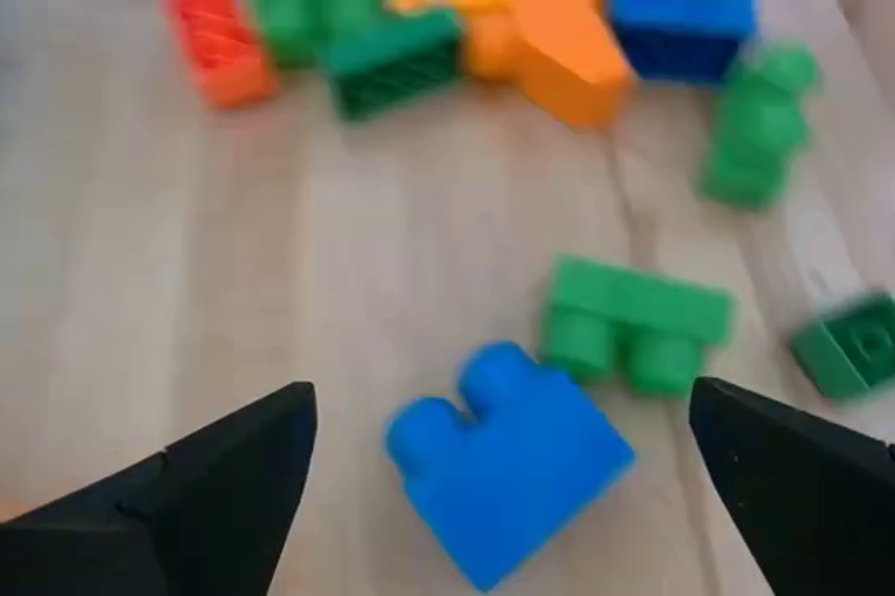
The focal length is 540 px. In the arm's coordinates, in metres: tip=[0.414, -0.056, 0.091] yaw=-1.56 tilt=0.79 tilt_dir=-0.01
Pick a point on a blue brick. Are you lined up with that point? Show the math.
Blue brick: at (507, 457)
Where the gripper would land, going straight down: (479, 451)
Gap right in the image: about 0.008 m
Gap up in the image: about -0.002 m
Image right, in the arm's axes = (cos(yaw), sin(yaw)) = (cos(-1.56), sin(-1.56)) = (0.011, -1.000)
Image up, in the arm's axes = (-sin(yaw), cos(yaw)) = (1.000, 0.011)
Move = gap right * image right + gap up * image up = 0.008 * (0.011, -1.000) + (-0.002) * (1.000, 0.011) = (-0.002, -0.008) m
Goal = tip + move = (0.414, -0.056) + (-0.002, -0.008) = (0.412, -0.064) m
Length of the move = sqrt((-0.002)^2 + (-0.008)^2) = 0.008 m
Lined up (within 0.02 m)? 0.008 < 0.02, so yes
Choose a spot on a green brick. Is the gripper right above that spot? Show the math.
Green brick: at (635, 318)
Where the gripper would land, going straight down: (479, 451)
Gap right in the image: about 0.053 m
Gap up in the image: about 0.043 m
Image right, in the arm's axes = (cos(yaw), sin(yaw)) = (cos(-1.56), sin(-1.56)) = (0.011, -1.000)
Image up, in the arm's axes = (-sin(yaw), cos(yaw)) = (1.000, 0.011)
Move = gap right * image right + gap up * image up = 0.053 * (0.011, -1.000) + 0.043 * (1.000, 0.011) = (0.044, -0.053) m
Goal = tip + move = (0.414, -0.056) + (0.044, -0.053) = (0.458, -0.109) m
Length of the move = sqrt(0.044^2 + (-0.053)^2) = 0.069 m
Lined up (within 0.02 m)? 0.069 >= 0.02, so no
